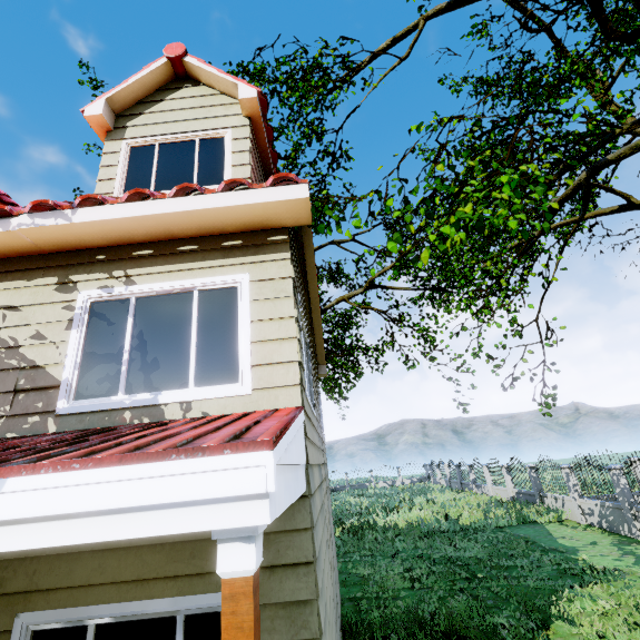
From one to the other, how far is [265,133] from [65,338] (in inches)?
160

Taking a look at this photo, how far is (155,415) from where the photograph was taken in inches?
141

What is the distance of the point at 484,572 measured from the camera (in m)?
10.8

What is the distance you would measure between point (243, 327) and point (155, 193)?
1.89 m

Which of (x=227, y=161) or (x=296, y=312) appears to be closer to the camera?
(x=296, y=312)

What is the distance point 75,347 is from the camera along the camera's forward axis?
390 cm

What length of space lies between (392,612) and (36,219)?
10.6 m

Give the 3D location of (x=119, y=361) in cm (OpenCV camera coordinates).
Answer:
(-218, 44, 388)

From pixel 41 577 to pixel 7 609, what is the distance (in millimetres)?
323

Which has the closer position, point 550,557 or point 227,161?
point 227,161

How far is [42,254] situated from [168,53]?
11.5ft

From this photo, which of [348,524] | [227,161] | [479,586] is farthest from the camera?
[348,524]

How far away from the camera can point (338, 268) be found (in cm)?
3562

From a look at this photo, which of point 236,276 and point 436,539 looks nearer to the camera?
point 236,276

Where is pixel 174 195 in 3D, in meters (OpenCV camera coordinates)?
(-1.73, -1.48, 4.13)

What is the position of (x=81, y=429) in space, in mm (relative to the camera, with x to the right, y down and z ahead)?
(-2373, 1077, 3569)

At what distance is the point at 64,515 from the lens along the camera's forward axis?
4.97 feet

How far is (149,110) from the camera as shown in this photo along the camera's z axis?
5.22m

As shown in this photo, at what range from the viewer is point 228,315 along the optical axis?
4023mm

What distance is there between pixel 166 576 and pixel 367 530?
15.6 m

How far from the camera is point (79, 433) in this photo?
10.1 feet

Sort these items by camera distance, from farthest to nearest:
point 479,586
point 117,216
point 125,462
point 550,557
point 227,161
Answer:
point 550,557, point 479,586, point 227,161, point 117,216, point 125,462

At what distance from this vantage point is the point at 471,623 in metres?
7.10
